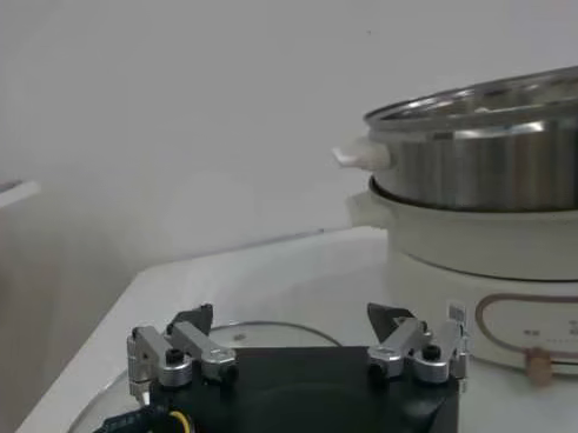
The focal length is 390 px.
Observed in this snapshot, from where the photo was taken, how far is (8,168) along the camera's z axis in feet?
2.255

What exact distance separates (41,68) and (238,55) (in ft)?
1.111

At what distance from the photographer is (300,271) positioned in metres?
0.599

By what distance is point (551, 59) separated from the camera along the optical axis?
0.646 m

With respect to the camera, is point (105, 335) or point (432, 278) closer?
point (432, 278)

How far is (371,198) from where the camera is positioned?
15.97 inches

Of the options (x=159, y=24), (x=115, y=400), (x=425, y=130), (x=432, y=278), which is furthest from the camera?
(x=159, y=24)

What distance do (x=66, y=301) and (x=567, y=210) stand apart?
839 mm

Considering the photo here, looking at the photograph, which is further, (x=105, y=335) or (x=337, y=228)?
(x=337, y=228)

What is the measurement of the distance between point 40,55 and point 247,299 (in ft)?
1.766

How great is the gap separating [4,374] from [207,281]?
0.593 meters

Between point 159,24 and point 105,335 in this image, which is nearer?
point 105,335

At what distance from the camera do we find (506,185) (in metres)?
0.280

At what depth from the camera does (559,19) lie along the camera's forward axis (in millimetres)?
627

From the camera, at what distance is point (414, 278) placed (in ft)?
1.236

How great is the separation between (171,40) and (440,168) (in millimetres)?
515

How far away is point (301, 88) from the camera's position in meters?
0.657

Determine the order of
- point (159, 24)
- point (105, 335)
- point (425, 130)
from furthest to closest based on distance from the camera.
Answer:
point (159, 24), point (105, 335), point (425, 130)

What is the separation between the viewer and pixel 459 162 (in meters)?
0.296

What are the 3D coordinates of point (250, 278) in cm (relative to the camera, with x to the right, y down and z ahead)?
(-6.2, 9.7, 60.8)

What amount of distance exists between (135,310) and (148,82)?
1.238 ft

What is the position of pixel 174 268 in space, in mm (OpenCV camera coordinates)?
(-210, 96, 700)

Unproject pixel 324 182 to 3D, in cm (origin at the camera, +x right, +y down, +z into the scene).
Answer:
(6.3, -6.1, 70.8)
